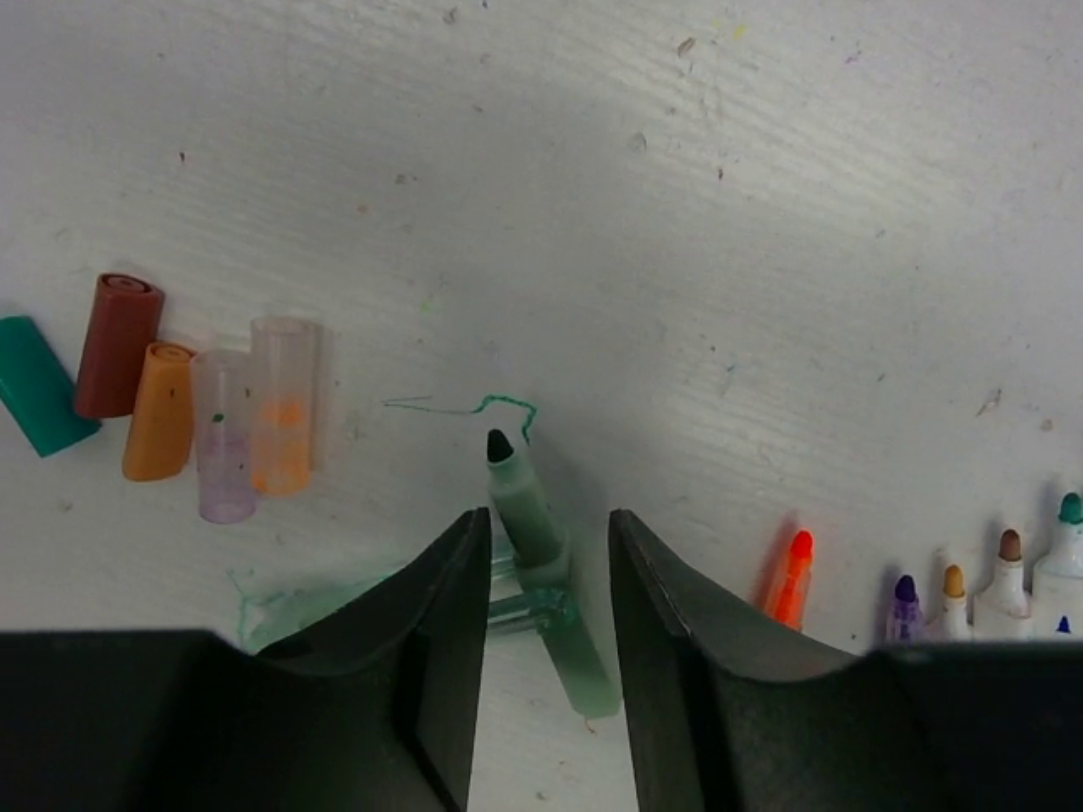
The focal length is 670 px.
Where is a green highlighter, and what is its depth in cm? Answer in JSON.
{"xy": [535, 533], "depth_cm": 14.7}
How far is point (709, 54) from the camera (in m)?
0.124
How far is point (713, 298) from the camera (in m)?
0.140
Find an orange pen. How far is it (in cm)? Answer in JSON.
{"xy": [787, 592], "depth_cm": 16.0}
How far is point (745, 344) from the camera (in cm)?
14.4
